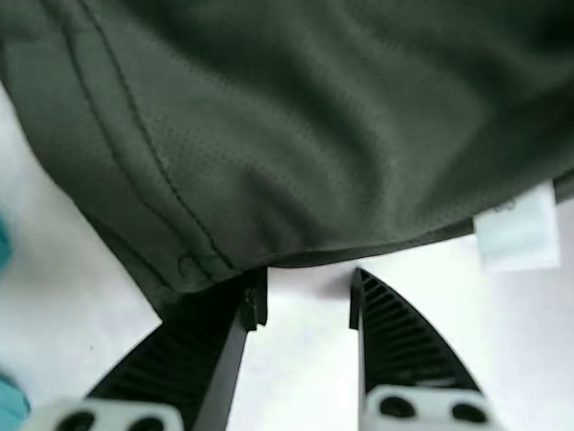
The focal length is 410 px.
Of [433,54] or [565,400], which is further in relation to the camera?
[565,400]

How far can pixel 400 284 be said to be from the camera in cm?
12.3

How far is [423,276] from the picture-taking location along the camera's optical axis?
0.399 ft

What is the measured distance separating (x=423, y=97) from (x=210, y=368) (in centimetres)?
8.0

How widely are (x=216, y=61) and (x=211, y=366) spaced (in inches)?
2.68

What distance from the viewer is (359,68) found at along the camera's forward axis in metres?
0.098

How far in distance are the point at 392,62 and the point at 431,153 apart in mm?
25

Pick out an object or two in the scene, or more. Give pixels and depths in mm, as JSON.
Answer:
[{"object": "white label", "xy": [516, 236], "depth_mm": 113}, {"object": "black shirt", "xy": [315, 115], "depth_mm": 100}]

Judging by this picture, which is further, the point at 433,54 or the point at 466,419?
the point at 433,54

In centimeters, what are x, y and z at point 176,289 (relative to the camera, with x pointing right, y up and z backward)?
(-3.1, -2.1, -11.5)

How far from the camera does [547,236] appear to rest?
0.369 ft

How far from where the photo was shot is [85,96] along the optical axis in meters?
0.097

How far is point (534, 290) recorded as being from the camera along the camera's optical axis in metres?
0.124

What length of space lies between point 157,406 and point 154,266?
4.6cm

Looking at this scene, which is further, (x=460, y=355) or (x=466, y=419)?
(x=460, y=355)

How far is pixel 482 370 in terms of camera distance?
137mm

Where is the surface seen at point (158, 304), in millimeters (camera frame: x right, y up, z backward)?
(-37, -25, -119)

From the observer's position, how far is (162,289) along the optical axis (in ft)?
0.383
